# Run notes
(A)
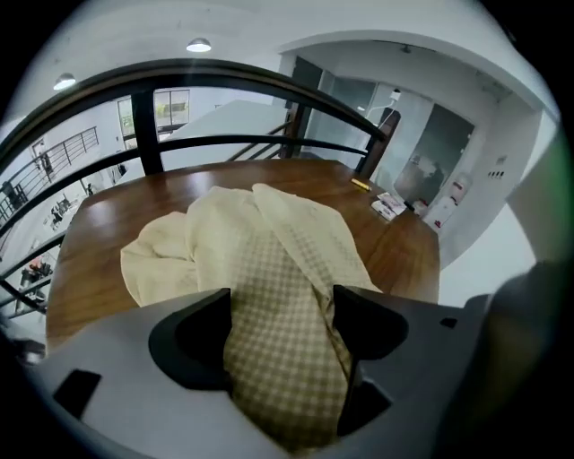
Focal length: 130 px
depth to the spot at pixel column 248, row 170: 0.340 meters
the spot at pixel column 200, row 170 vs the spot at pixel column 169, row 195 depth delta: 0.085 meters
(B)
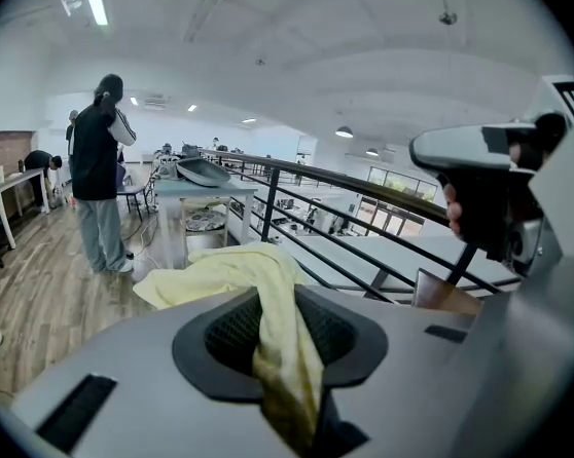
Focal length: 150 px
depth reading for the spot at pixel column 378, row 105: 3.328 meters
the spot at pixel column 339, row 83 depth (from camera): 2.951 meters
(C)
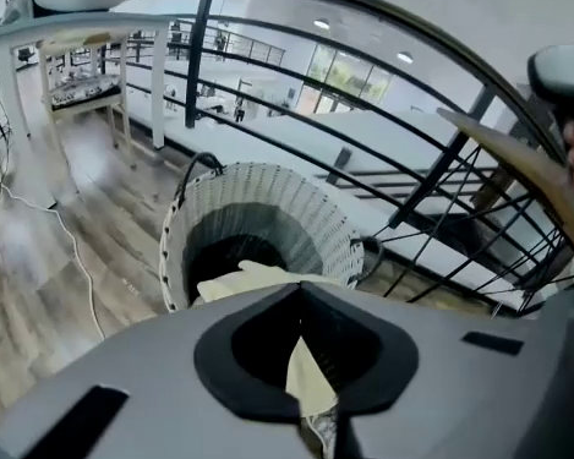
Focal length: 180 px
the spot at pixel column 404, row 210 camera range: 0.838 meters
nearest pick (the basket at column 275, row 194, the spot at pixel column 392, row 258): The basket at column 275, row 194
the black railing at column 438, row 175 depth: 0.663 meters
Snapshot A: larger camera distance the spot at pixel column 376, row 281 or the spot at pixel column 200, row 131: The spot at pixel column 200, row 131
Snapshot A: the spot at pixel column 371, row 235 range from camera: 0.243 meters
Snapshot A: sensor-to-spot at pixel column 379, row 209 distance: 0.323 meters
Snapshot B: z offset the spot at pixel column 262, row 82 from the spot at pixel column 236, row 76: 0.405 meters
